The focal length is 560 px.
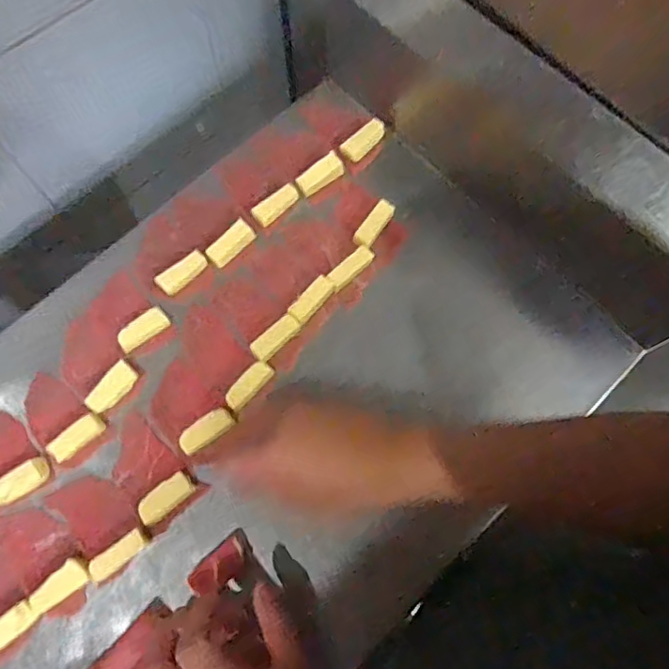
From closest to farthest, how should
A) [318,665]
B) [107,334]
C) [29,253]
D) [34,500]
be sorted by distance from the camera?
[318,665] → [34,500] → [107,334] → [29,253]

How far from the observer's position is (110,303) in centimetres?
52.9

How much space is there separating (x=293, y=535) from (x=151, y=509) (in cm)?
12.1

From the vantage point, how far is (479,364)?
0.524 meters

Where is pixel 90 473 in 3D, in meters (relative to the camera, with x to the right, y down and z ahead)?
(-0.211, 0.120, 0.484)

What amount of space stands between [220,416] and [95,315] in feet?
0.516

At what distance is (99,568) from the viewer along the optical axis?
0.459m

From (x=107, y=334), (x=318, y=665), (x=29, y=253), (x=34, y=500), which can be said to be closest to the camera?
(x=318, y=665)

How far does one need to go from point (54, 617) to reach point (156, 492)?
0.122 meters

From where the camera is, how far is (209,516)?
1.571 feet

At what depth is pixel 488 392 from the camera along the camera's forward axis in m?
0.516

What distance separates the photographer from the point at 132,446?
496 mm

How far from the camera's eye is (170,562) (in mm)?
468

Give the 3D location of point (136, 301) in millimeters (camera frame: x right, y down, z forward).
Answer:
(-188, -32, 533)

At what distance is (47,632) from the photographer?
0.447m

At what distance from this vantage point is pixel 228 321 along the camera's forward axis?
0.531 m

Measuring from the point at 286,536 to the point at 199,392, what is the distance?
0.150 meters

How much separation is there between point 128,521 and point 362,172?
394mm

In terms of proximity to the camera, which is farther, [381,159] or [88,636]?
[381,159]

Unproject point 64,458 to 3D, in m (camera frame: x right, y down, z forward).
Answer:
(-0.230, 0.106, 0.478)

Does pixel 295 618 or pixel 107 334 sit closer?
pixel 295 618

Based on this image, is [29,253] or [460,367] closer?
[460,367]

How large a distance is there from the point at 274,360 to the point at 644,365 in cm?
39.4
